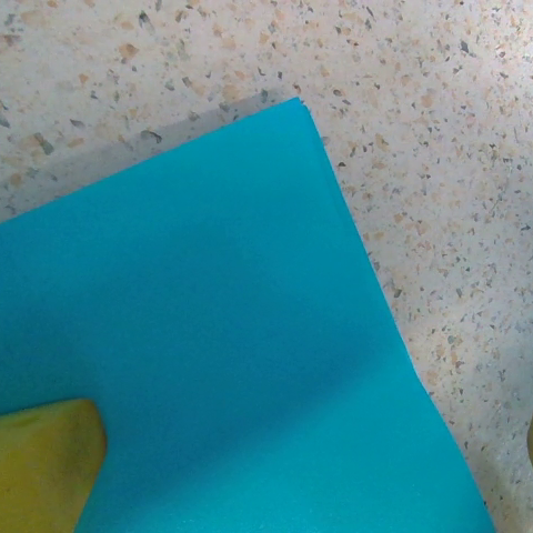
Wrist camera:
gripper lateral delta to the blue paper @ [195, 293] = 1 inch to the left
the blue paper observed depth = 4 inches
